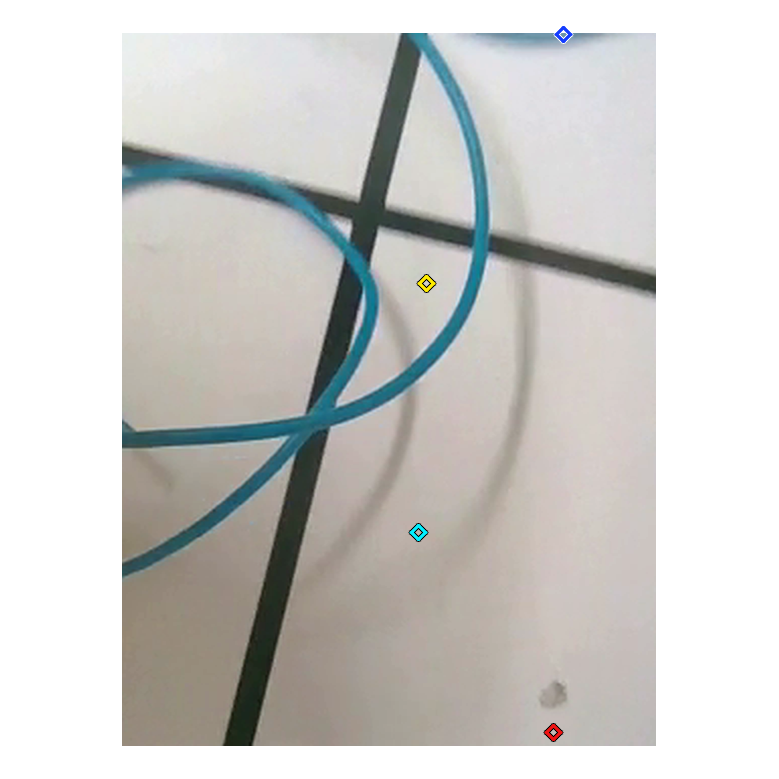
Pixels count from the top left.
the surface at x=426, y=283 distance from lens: 12.1 centimetres
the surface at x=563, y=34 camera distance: 13.1 centimetres
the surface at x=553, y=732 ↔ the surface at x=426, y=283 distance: 6.7 centimetres
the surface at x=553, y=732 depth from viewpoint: 11.1 centimetres
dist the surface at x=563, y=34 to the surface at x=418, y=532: 8.2 centimetres
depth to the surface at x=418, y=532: 11.4 centimetres
